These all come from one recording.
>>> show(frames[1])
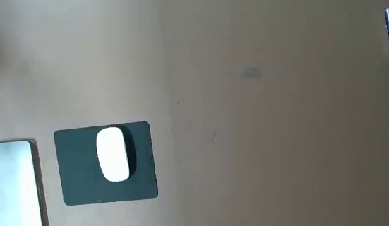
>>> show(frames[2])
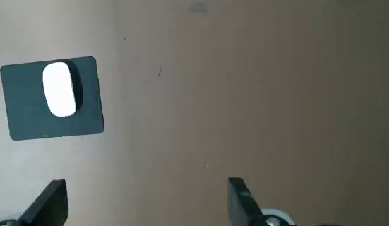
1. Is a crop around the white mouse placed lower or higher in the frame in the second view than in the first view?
higher
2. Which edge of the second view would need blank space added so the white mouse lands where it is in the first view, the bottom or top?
top
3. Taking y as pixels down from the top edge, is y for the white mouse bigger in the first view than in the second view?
yes
